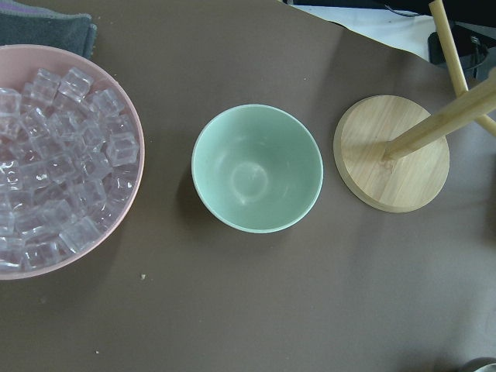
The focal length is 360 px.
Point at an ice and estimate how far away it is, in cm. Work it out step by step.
Pixel: (122, 149)
Edges: (119, 133), (125, 164)
Span in pixels = √((125 - 119)² + (164 - 133)²) = 32 px
Actual span ≈ 2.8 cm
Depth = focal length × actual span / span in pixels = 360 × 2.8 / 32 = 31.5 cm
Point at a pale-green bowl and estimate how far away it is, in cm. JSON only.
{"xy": [257, 170], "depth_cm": 40.8}
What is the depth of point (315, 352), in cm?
38.2
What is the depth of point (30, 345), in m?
0.343
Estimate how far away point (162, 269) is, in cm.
37.7
